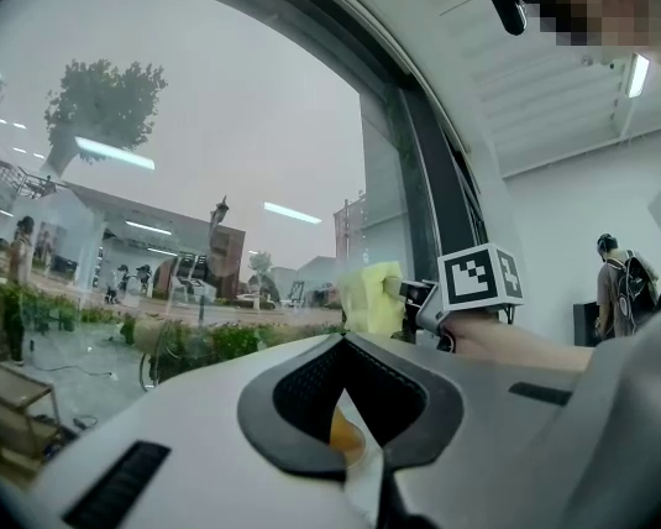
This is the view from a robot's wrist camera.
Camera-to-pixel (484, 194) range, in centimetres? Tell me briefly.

The depth at pixel (484, 194) is 120.7 cm.

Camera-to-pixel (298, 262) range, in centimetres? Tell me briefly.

The depth at pixel (298, 262) is 51.2 cm.

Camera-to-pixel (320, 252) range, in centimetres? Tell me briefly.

The depth at pixel (320, 252) is 55.5 cm.

